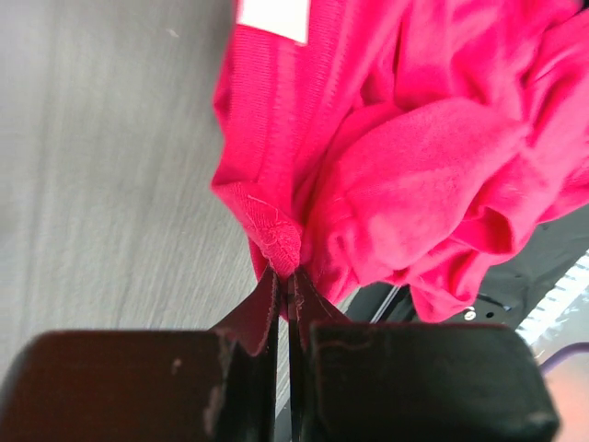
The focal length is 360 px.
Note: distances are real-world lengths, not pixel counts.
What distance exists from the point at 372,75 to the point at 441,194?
0.07 meters

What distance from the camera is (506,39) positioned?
181mm

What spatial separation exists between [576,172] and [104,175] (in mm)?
281

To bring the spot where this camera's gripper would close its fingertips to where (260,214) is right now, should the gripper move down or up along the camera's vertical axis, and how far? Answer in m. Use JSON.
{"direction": "up", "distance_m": 0.022}

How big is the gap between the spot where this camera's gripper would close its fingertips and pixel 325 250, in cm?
1.9

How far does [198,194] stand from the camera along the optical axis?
234mm

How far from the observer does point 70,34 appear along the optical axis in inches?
7.43

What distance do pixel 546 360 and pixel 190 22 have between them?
34.6cm

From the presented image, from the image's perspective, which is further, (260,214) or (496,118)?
(496,118)

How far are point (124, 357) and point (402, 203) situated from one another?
14.2 centimetres

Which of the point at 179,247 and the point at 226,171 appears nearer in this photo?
the point at 226,171

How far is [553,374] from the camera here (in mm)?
326

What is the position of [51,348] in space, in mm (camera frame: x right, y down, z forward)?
(-22, 12, 33)

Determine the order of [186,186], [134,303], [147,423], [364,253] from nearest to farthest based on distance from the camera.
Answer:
[147,423] → [364,253] → [186,186] → [134,303]

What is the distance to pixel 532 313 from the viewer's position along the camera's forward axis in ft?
0.95

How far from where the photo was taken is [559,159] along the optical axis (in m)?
0.19

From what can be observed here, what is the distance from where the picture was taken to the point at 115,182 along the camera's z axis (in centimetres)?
22.8

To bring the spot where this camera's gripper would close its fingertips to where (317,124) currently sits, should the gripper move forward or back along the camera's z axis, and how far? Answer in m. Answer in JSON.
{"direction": "forward", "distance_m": 0.020}

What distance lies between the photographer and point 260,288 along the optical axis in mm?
111

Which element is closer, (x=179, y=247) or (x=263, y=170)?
(x=263, y=170)

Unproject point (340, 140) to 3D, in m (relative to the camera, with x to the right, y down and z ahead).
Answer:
(0.022, -0.040, 0.175)

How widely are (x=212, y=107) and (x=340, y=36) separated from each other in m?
0.09

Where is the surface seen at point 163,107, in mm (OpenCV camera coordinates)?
(-76, -67, 207)

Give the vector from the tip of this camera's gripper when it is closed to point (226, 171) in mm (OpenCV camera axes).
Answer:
(-25, -40, 2)

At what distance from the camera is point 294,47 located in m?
0.15

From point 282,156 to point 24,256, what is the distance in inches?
8.42

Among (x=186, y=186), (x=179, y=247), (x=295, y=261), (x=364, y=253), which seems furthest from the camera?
(x=179, y=247)
